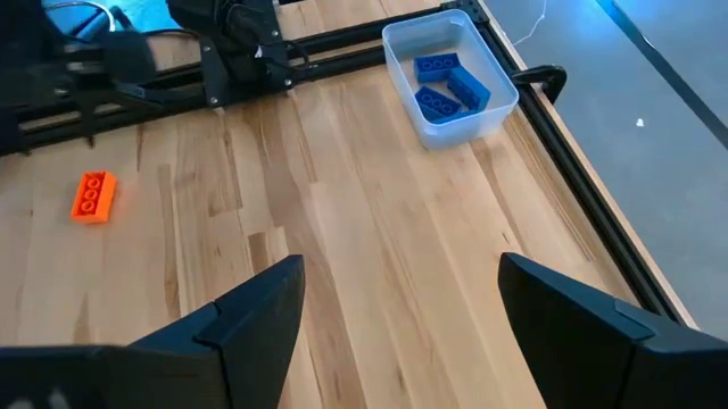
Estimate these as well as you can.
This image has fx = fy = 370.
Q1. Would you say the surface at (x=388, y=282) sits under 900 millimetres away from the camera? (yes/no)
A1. Yes.

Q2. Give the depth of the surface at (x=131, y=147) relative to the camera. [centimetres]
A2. Approximately 52.0 centimetres.

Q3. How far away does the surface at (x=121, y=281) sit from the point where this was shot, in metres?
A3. Approximately 0.433 metres.

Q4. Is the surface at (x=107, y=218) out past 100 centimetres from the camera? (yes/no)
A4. No.

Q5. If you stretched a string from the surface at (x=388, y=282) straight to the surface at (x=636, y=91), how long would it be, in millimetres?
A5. Approximately 1830 millimetres.

